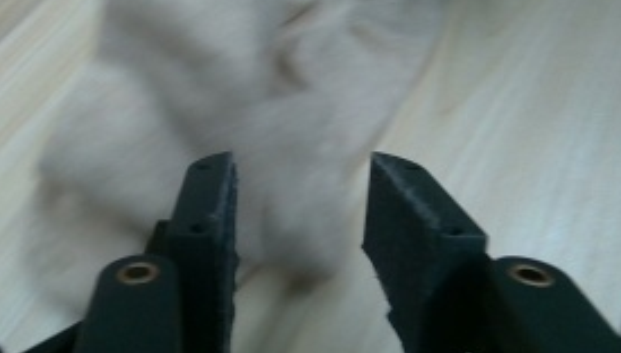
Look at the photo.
Input: Which of the two, the point at (513, 345) or the point at (348, 236), is further from the camera? Answer in a sentence.
Output: Comparing the point at (348, 236) and the point at (513, 345), the more distant object is the point at (348, 236).
Input: Estimate, in the real 3D scene, the distance from the point at (513, 345) to the point at (597, 66). (Unit: cm) Answer in a sentence.
Output: The 3D distance between the point at (513, 345) and the point at (597, 66) comes to 15.7 cm.
Input: How far away from the viewer does the point at (529, 78) sit in cm? Answer in a sentence.
Output: In camera coordinates, the point at (529, 78) has a depth of 18.1 cm.
Input: distance camera the point at (565, 213)
(Unit: cm) Answer in a sentence.
Output: The point at (565, 213) lies at roughly 16.1 cm from the camera.
Input: Along the viewing direction, how far away is the point at (597, 66) in cm? Answer in a sentence.
Output: The distance from the camera to the point at (597, 66) is 18.6 cm.
Input: From where this photo was taken, how far away is the point at (330, 30) in cm? Answer in a sentence.
Output: From the viewpoint of this photo, the point at (330, 30) is 18.3 cm away.
